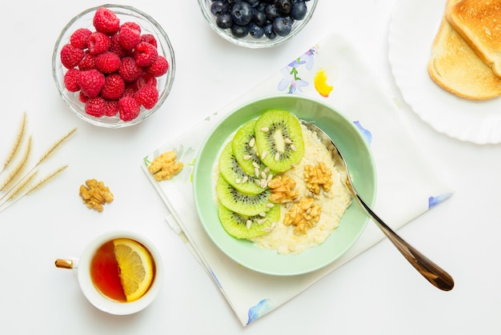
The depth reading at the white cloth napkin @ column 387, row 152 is 0.711m.
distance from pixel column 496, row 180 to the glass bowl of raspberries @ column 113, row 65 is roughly 0.388m
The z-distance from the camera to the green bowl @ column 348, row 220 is 0.686m.
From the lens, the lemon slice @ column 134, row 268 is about 0.679m away.
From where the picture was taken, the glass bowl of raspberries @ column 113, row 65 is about 0.658m away.
